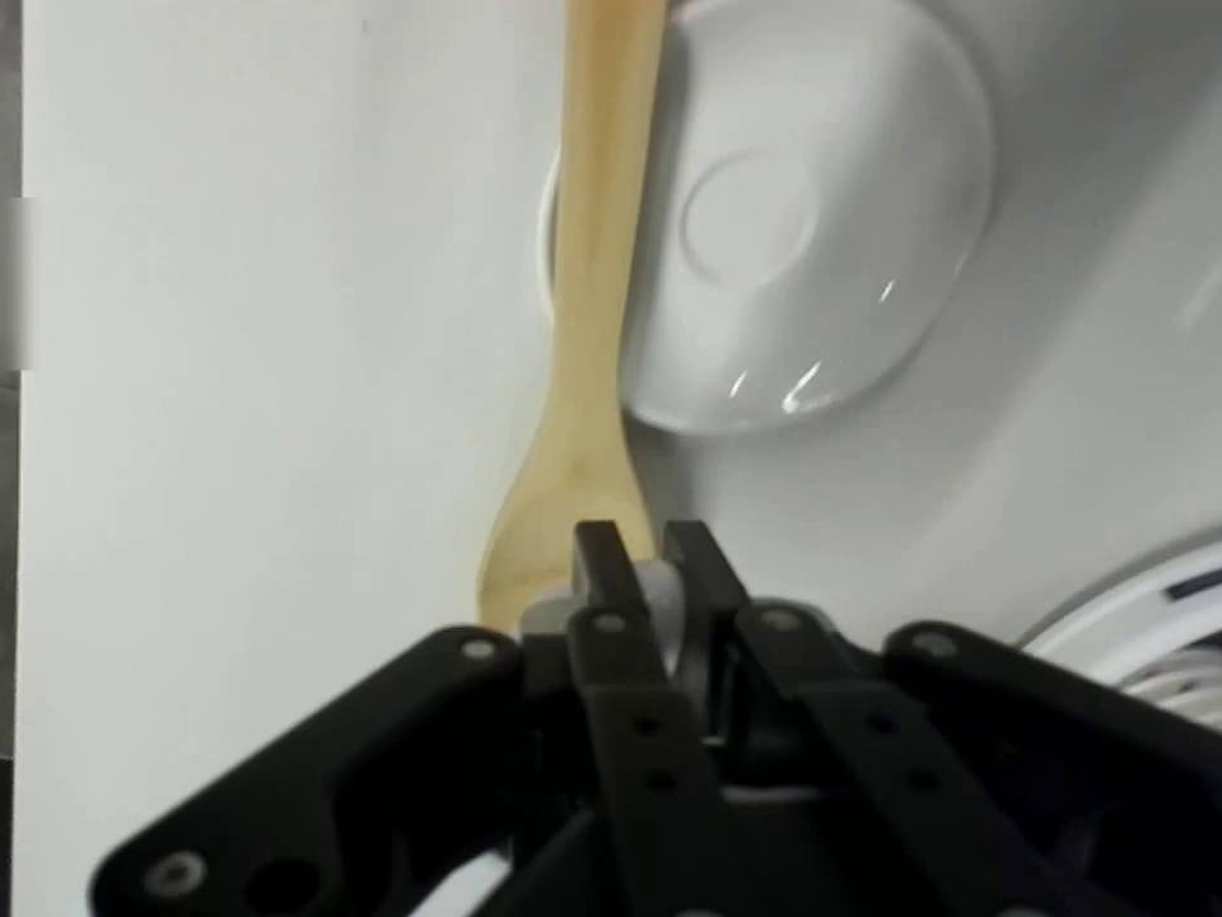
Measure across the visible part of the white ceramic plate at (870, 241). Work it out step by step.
Physical span ≈ 9.1 cm
Opposite edges: (658, 199), (977, 241)
Span in the image = √((977 - 658)² + (241 - 199)²) = 322 px
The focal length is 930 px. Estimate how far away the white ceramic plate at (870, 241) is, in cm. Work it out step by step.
Depth = focal length · physical span / span in the image = 930 · 9.1 / 322 = 26.3 cm
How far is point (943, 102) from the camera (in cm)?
24.2
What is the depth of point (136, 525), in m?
0.318
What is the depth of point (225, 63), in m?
0.241
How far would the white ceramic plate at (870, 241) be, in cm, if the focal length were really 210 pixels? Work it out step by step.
Depth = focal length · physical span / span in the image = 210 · 9.1 / 322 = 5.9 cm
